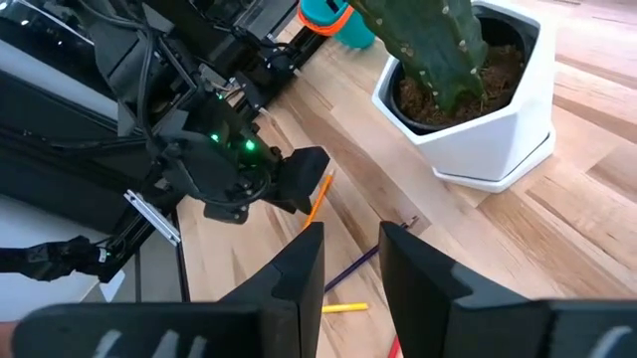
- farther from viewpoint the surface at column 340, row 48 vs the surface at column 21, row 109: the surface at column 21, row 109
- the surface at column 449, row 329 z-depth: 6.0 cm
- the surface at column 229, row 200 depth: 33.2 cm
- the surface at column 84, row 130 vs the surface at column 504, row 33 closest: the surface at column 504, row 33
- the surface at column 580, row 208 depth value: 28.8 cm
